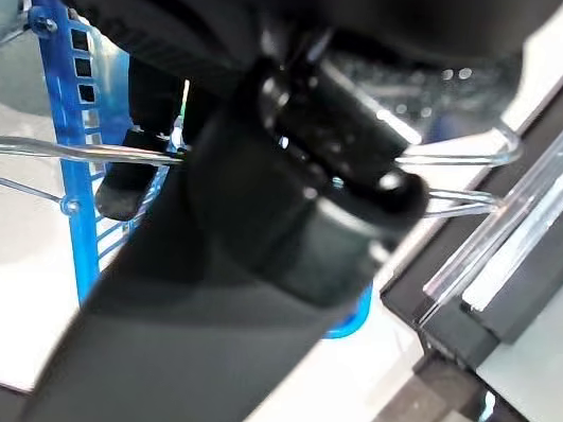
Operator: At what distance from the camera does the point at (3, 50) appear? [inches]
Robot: Approx. 16.3 in.
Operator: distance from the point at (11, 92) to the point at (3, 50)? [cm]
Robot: Approx. 5.5 cm.
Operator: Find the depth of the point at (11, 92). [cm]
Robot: Approx. 42.9 cm.
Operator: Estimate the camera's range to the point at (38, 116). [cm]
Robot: Approx. 44.8 cm.
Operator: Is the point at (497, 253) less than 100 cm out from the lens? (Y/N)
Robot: Y.
